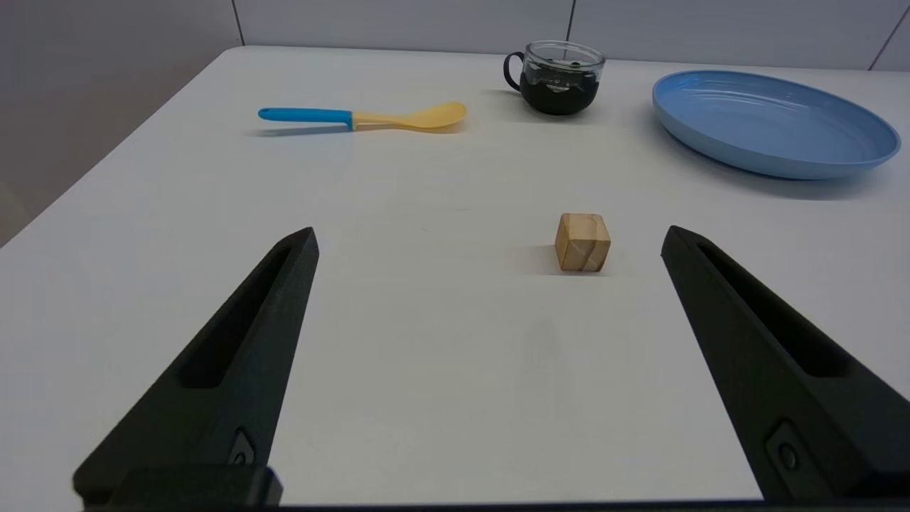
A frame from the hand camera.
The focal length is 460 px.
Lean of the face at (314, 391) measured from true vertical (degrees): 90
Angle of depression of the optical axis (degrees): 41
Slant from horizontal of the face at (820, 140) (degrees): 3
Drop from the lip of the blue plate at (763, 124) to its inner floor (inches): 0.9
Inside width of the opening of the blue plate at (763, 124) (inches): 7.7
